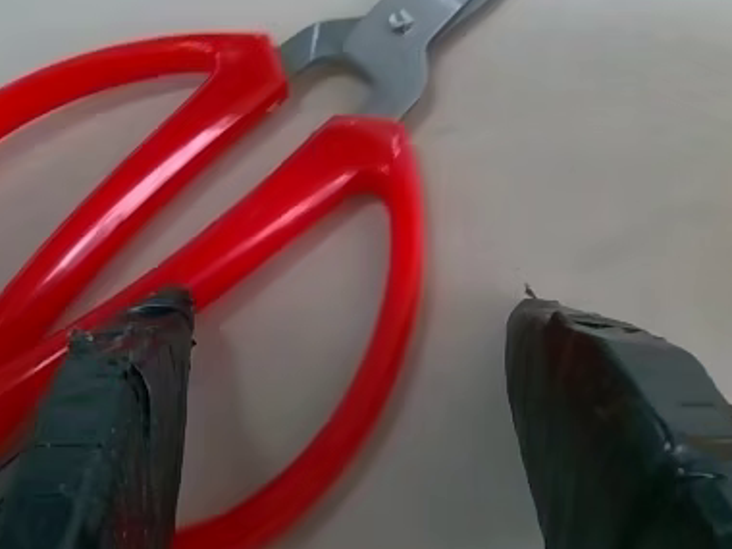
- The point at (561,49) and the scissors at (145,220): distance (cm)? A rough figure will do.
- Around 8 cm.
- The point at (191,524) and the point at (632,66): distance (cm)? A rough figure will do.
- Around 10 cm.
- The point at (497,95) and the point at (432,289): distance (cm)? A rough figure will do.
- Around 4 cm.
- The point at (438,345) and the point at (97,432): distance (cm)? A rough figure will do.
- Around 5 cm.
- Please report the distance between the lens and the point at (438,345). (in cm) A rough figure will do.
- 11 cm, roughly.
- Camera-to-point at (97,432) range (cm)? A rough figure will do.
- Approximately 6 cm.
- Give me the range from the camera to the scissors at (145,220). (in cm) A rough figure will do.
- It's roughly 12 cm from the lens.
